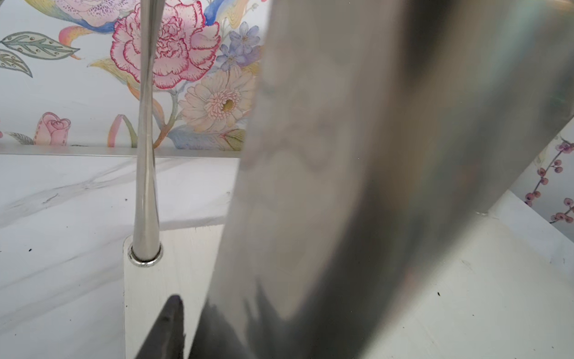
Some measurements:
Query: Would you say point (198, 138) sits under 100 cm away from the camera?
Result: yes
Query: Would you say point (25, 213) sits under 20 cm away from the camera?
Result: no
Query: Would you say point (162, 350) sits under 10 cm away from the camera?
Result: yes
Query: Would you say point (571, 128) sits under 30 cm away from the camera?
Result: no
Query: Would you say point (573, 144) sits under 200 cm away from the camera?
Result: yes
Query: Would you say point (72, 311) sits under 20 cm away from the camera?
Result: no
